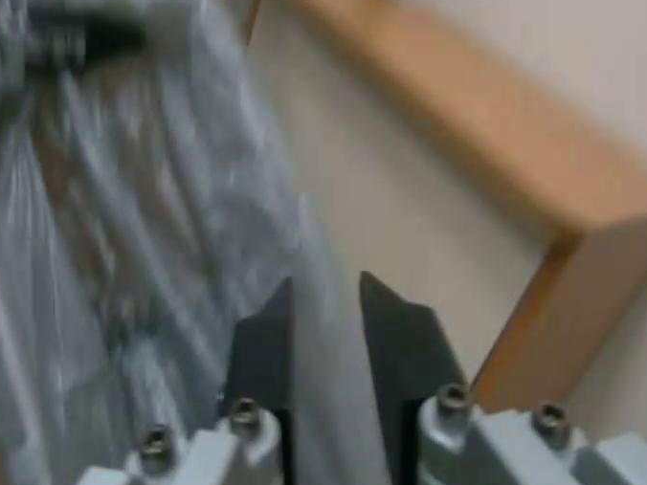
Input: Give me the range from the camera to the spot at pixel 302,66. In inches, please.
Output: 18.5 inches
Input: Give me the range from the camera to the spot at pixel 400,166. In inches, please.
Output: 15.4 inches
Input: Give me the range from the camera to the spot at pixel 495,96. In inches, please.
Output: 17.1 inches
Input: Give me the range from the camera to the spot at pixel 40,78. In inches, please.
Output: 7.4 inches
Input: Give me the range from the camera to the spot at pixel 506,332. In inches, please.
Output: 13.4 inches
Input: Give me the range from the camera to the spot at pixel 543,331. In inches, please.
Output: 14.1 inches
